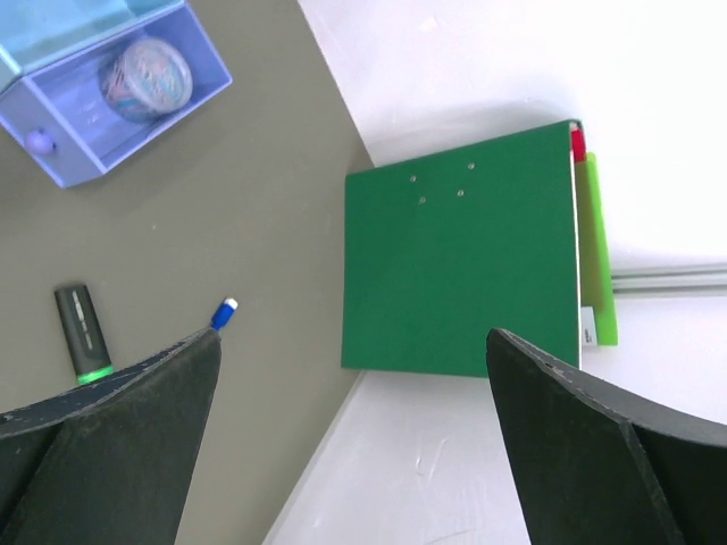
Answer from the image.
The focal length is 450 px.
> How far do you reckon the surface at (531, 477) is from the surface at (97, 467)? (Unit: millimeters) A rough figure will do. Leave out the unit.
97
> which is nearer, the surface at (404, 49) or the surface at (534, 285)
surface at (534, 285)
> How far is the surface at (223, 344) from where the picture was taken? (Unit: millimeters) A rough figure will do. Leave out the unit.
486
